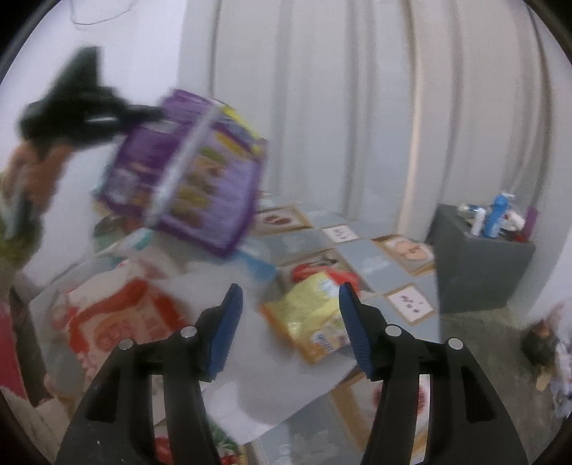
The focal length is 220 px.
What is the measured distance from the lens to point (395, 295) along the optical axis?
0.269 meters

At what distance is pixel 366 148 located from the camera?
100.8 cm

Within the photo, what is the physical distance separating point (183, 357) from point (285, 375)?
4.88 inches

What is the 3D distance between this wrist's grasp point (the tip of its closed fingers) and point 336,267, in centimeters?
20.4

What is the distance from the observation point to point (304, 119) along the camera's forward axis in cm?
103.7

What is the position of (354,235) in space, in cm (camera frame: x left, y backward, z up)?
(-11.8, -40.8, -0.5)

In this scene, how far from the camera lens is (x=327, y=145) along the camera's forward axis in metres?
1.074

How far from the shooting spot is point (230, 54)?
3.041 ft

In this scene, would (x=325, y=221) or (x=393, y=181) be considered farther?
(x=393, y=181)

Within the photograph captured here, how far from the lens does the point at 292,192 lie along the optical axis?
1.246 m

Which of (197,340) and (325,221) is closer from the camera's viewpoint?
(197,340)

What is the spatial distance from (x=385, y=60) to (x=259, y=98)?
0.699 metres

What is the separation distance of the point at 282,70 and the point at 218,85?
0.398m

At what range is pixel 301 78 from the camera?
0.932m

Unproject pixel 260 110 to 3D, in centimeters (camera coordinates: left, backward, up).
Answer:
(17.8, -106.6, 68.0)

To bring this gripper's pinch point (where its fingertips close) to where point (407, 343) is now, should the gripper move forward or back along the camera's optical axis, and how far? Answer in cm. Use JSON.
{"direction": "back", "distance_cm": 6.5}

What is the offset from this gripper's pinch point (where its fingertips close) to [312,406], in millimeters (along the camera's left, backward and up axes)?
(-16, -14, -111)

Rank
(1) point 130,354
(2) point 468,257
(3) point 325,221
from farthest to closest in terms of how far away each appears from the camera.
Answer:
(2) point 468,257, (3) point 325,221, (1) point 130,354

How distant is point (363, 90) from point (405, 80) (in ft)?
0.745

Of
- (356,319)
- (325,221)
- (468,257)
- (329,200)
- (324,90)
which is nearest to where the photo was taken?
(356,319)

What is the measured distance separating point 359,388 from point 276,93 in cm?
124.1

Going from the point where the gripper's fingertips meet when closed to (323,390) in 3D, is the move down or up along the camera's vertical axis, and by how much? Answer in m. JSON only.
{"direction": "down", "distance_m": 0.101}

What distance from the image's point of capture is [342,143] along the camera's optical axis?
1046 mm

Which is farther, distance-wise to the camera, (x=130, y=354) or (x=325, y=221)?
(x=325, y=221)

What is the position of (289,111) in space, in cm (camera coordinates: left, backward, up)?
(2.0, -103.6, 64.8)

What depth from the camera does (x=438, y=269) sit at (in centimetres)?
89.1

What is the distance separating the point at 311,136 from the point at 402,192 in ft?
1.817
